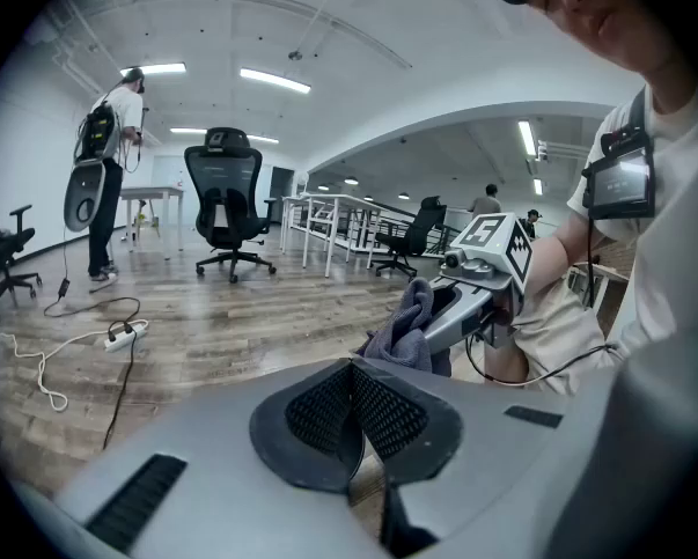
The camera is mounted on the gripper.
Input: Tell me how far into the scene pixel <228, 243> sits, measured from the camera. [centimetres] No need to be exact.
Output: 111 centimetres.
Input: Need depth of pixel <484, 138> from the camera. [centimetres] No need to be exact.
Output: Roughly 214 centimetres.
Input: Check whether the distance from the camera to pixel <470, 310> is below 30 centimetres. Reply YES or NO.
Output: YES
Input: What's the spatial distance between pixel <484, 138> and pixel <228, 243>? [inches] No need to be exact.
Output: Estimated: 165 inches.
